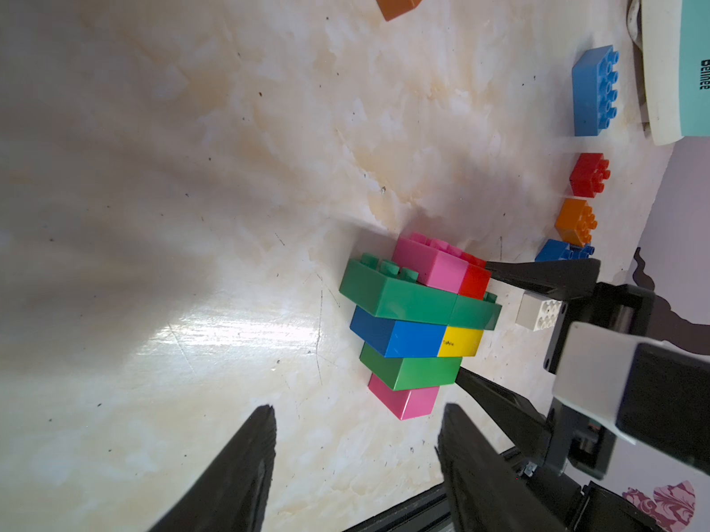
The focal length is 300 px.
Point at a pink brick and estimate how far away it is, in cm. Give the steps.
Position in the image: (409, 404)
Opposite edges: (374, 394), (433, 406)
Size in the image = √((433 - 374)² + (406 - 394)²) = 60 px
Actual size ≈ 3.9 cm
Depth = focal length · actual size / size in the image = 300 · 3.9 / 60 = 19.5 cm
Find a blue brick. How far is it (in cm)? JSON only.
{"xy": [593, 75], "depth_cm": 25.5}
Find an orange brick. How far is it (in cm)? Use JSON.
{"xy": [575, 224], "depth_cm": 30.8}
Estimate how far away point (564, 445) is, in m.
0.168
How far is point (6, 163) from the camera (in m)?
0.083
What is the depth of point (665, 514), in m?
0.557
